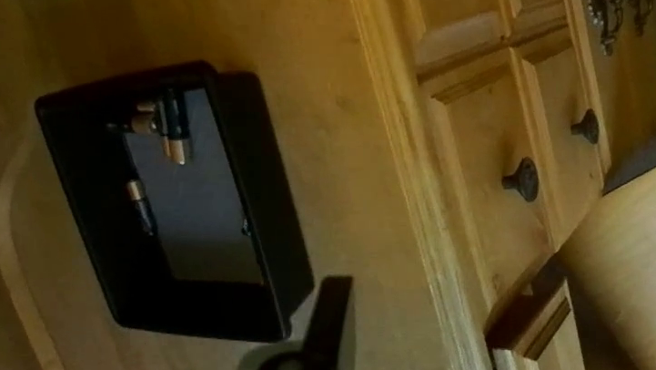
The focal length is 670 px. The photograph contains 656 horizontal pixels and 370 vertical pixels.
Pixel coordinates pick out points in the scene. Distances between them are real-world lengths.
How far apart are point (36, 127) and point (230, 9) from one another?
0.244m

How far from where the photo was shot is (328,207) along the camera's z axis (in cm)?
42.0

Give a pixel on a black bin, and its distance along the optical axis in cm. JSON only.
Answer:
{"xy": [271, 192], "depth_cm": 41.2}

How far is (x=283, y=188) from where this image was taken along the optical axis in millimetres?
424

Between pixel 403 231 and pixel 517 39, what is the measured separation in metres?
0.214

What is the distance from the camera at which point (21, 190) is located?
2.089 feet

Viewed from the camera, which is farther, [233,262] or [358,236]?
[233,262]

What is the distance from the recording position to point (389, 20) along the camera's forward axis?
36.5 centimetres

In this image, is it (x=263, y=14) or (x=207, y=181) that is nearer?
(x=263, y=14)

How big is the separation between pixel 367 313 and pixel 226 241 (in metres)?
0.120

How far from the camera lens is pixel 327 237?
16.92 inches

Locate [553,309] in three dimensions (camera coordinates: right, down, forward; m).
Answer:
(0.169, 0.093, 0.481)

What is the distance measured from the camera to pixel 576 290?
0.721 m

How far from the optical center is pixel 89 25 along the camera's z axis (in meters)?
0.499

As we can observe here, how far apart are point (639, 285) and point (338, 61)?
17.92 inches

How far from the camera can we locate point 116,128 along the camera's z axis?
498mm

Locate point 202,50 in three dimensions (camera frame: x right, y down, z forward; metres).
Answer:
(-0.078, -0.085, 0.440)

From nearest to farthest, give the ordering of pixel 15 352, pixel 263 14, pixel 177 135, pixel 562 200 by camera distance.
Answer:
pixel 263 14, pixel 177 135, pixel 562 200, pixel 15 352
